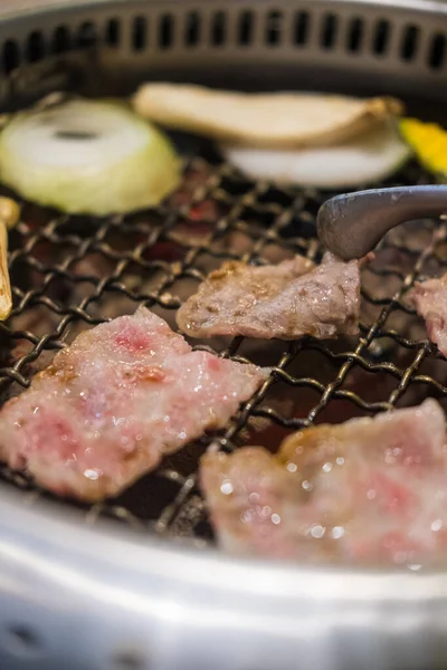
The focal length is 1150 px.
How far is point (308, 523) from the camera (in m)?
0.32
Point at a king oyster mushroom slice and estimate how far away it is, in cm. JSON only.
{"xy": [262, 114], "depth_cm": 48.4}
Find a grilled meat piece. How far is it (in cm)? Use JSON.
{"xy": [275, 300], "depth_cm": 38.1}
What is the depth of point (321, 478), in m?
0.33
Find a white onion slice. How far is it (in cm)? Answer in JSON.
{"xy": [326, 162], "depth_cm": 47.1}
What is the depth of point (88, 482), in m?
0.33
